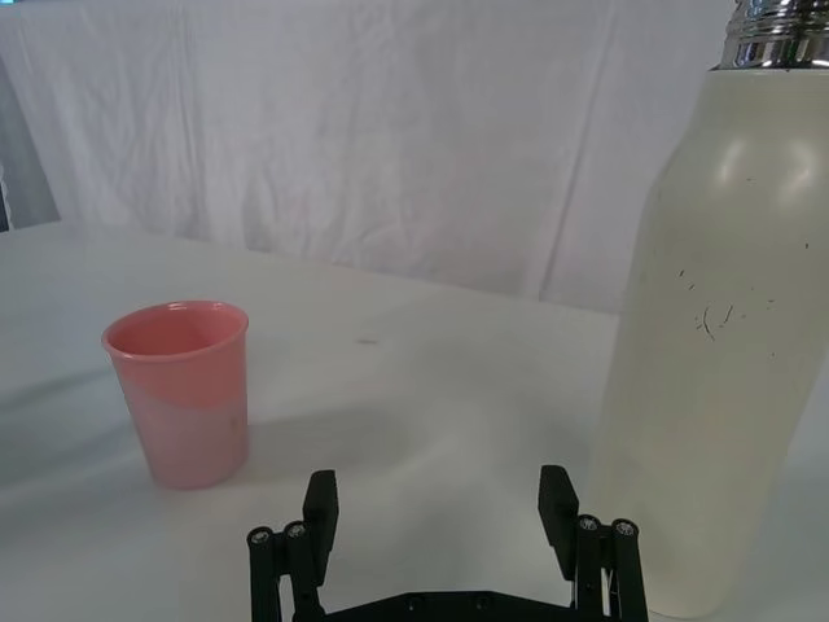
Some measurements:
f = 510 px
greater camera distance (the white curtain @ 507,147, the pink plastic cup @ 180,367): the white curtain
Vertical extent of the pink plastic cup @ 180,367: 84 millimeters
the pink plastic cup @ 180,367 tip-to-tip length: 99 millimeters
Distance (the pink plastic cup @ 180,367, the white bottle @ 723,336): 218 millimeters
